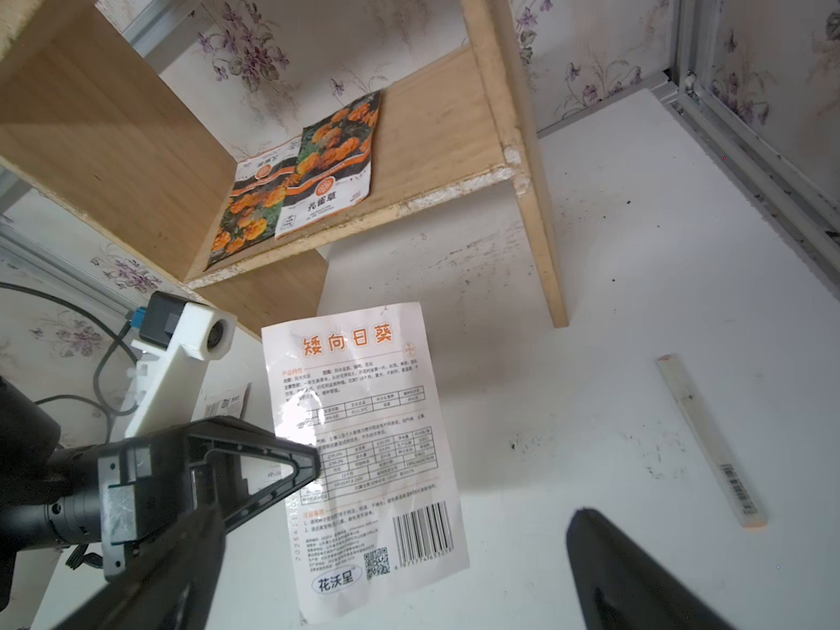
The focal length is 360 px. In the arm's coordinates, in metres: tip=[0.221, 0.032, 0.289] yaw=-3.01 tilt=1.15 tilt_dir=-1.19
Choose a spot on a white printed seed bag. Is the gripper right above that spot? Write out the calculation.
White printed seed bag: pixel (374, 521)
Going straight down, the gripper lands at: (555, 579)
Offset right in the picture ≈ -0.077 m
Offset up in the picture ≈ 0.022 m
Picture right, in the arm's axes = (cos(yaw), sin(yaw)) = (cos(-3.01), sin(-3.01)) = (-0.991, -0.131)
Picture up, in the arm's axes = (-sin(yaw), cos(yaw)) = (0.131, -0.991)
Move = offset right × picture right + offset up × picture up = -0.077 × (-0.991, -0.131) + 0.022 × (0.131, -0.991) = (0.079, -0.012) m
Goal = tip + move = (0.221, 0.032) + (0.079, -0.012) = (0.300, 0.020) m
Distance to move = √(0.079² + (-0.012)²) = 0.080 m
Lined up (within 0.02 m)? 0.080 ≥ 0.02, so no
